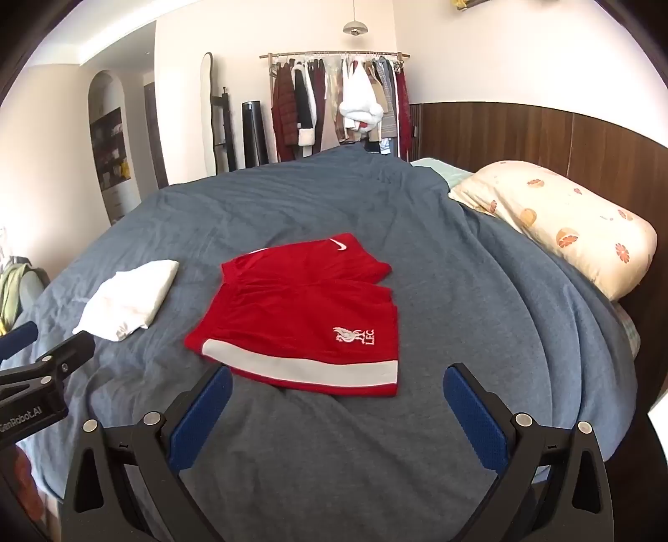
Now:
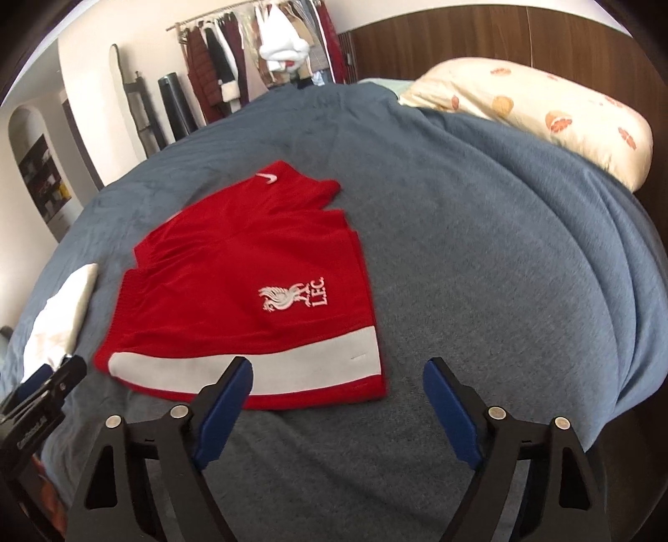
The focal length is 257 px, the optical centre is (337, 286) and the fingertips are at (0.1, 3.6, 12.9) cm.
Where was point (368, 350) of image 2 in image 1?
[392, 371]
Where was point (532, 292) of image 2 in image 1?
[490, 362]
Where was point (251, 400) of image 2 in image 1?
[318, 387]
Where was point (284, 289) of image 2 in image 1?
[349, 331]
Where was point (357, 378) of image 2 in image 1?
[382, 383]
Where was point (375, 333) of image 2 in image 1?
[397, 364]
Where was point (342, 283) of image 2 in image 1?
[384, 335]
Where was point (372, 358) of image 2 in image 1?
[393, 376]
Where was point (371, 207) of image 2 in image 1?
[408, 291]
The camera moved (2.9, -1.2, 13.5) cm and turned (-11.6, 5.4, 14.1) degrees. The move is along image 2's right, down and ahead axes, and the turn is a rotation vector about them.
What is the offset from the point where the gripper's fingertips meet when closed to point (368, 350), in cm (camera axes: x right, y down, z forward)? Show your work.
In image 1: (392, 371)
Lens distortion: too large to triangulate
Depth by eye ~ 13.9 cm
Right of the camera ~ 1.8 cm
Down from the camera ~ 3.6 cm
Offset = (right, down, depth) - fingertips = (1.8, 3.6, 13.9) - (0.1, 3.6, 12.9) = (1.7, 0.0, 1.0) cm
Between the fingers? maybe
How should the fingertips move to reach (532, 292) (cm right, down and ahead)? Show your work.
In image 1: (490, 362)
Lens distortion: large, but it has little effect on this depth
With the camera's turn undone = (490, 362) rotated by (11.6, -5.4, -14.1) degrees = (462, 273)
Parallax in x = 462 - 532 = -70 px
Pixels from centre = 462 - 337 = 125 px
Depth = (focal length * move right - pixels from centre * move ahead) / parallax = (257 * 2.9 - 125 * 13.5) / (-70) = (745.3 - 1687.5) / (-70) = -942.2 / (-70) = 13.5 cm
Right of the camera ~ 13.0 cm
Down from the camera ~ 0.4 cm
Offset = (right, down, depth) - fingertips = (13.0, 0.4, 13.5) - (0.1, 3.6, 12.9) = (12.9, -3.2, 0.6) cm
Between the fingers? no
